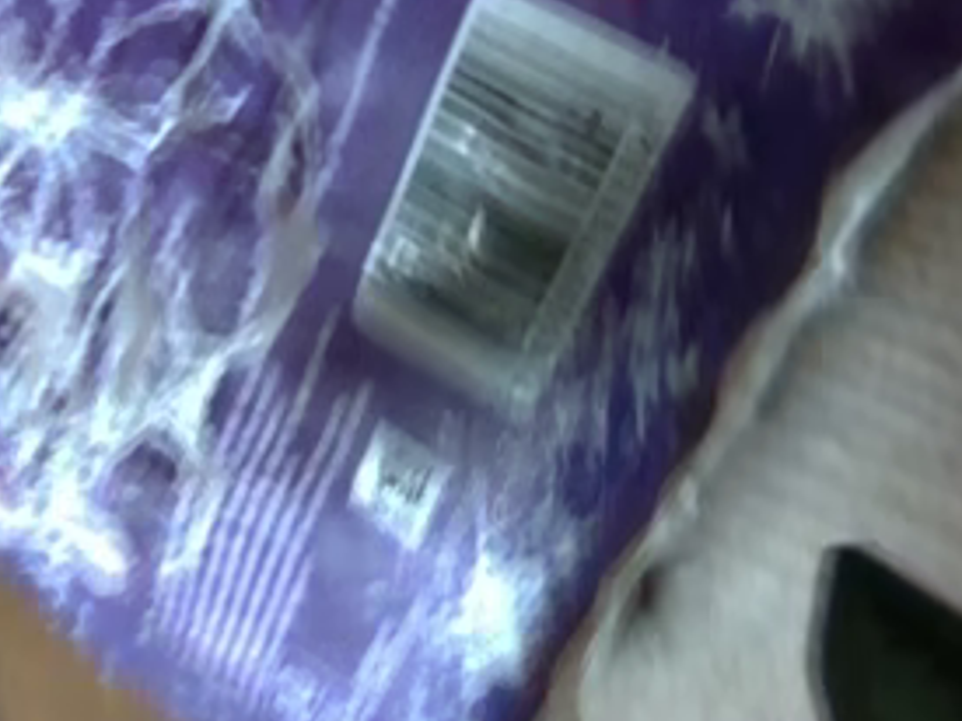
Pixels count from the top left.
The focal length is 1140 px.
width of the barcode seen at (x=557, y=110) in inches? Answer: 0.7 inches
what length is the barcode seen at (x=557, y=110)
I need it in inches. Answer: 1.2 inches
